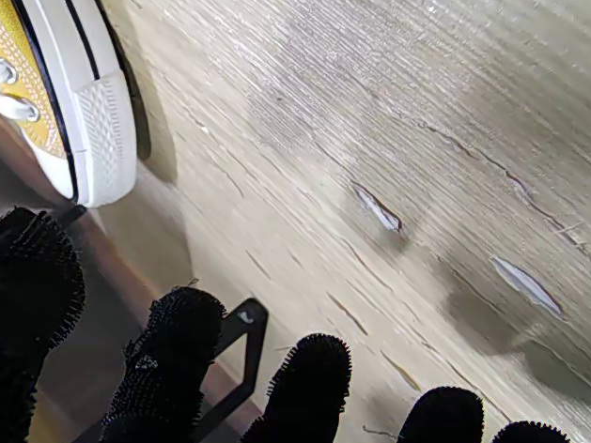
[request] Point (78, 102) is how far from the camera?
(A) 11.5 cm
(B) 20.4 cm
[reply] B
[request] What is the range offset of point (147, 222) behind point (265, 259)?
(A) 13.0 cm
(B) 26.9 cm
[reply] A
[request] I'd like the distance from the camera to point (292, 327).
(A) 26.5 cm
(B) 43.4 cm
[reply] A
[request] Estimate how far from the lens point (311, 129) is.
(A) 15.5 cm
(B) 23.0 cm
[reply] A
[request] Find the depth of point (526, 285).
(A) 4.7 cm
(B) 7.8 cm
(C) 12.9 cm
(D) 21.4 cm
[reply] C
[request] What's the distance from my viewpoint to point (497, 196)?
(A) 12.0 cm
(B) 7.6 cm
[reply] A
